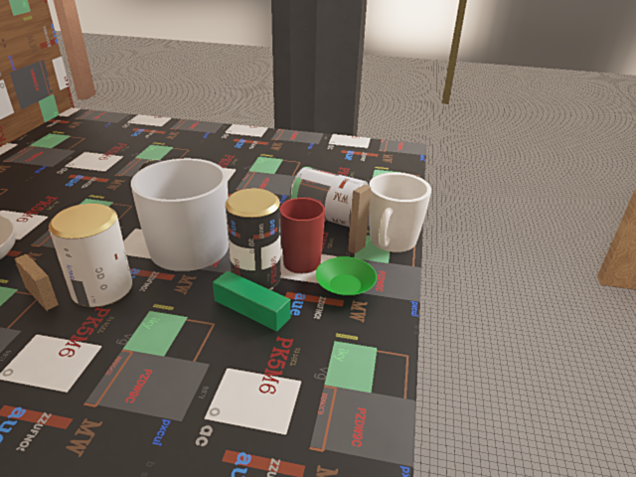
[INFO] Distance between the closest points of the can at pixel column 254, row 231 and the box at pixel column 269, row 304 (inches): 0.2 inches
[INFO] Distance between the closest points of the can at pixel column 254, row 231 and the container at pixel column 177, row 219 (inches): 1.2 inches
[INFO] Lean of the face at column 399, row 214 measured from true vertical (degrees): 4°
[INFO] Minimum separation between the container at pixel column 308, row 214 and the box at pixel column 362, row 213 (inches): 1.7 inches
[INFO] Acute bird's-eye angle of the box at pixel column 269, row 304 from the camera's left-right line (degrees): 33°
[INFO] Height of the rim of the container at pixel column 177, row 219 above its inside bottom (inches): 4.3 inches
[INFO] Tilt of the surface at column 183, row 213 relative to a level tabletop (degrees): 89°
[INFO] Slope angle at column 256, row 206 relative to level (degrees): 1°
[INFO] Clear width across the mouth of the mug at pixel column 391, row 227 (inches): 3.1 inches
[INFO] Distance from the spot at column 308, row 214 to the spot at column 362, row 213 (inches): 2.9 inches
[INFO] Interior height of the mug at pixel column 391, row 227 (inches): 3.4 inches
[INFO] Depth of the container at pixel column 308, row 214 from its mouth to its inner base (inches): 3.2 inches
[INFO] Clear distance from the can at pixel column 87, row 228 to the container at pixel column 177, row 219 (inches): 1.4 inches
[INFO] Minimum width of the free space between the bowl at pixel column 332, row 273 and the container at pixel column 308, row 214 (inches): 0.5 inches
